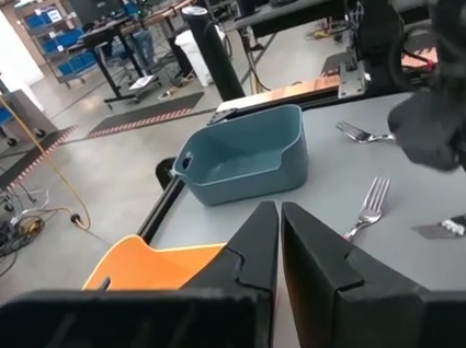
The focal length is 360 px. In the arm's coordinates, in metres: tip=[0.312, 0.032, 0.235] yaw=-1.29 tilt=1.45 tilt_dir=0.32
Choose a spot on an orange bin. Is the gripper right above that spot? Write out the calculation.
Orange bin: pixel (141, 267)
Going straight down, the gripper lands: below the image
Offset right in the image ≈ -0.219 m
Offset up in the image ≈ 0.239 m
Image right, in the arm's axes = (cos(yaw), sin(yaw)) = (cos(-1.29), sin(-1.29)) = (0.277, -0.961)
Image up, in the arm's axes = (-sin(yaw), cos(yaw)) = (0.961, 0.277)
Move = offset right · image right + offset up · image up = -0.219 · (0.277, -0.961) + 0.239 · (0.961, 0.277) = (0.169, 0.277) m
Goal = tip + move = (0.312, 0.032) + (0.169, 0.277) = (0.481, 0.309) m
Distance to move = √(0.169² + 0.277²) = 0.324 m
Lined up (within 0.02 m)? 0.324 ≥ 0.02, so no
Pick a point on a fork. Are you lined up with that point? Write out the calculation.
Fork: pixel (371, 211)
Going straight down, the gripper lands: below the image
Offset right in the image ≈ 0.068 m
Offset up in the image ≈ 0.259 m
Image right, in the arm's axes = (cos(yaw), sin(yaw)) = (cos(-1.29), sin(-1.29)) = (0.277, -0.961)
Image up, in the arm's axes = (-sin(yaw), cos(yaw)) = (0.961, 0.277)
Move = offset right · image right + offset up · image up = 0.068 · (0.277, -0.961) + 0.259 · (0.961, 0.277) = (0.268, 0.006) m
Goal = tip + move = (0.312, 0.032) + (0.268, 0.006) = (0.580, 0.038) m
Distance to move = √(0.268² + 0.006²) = 0.268 m
Lined up (within 0.02 m)? 0.268 ≥ 0.02, so no
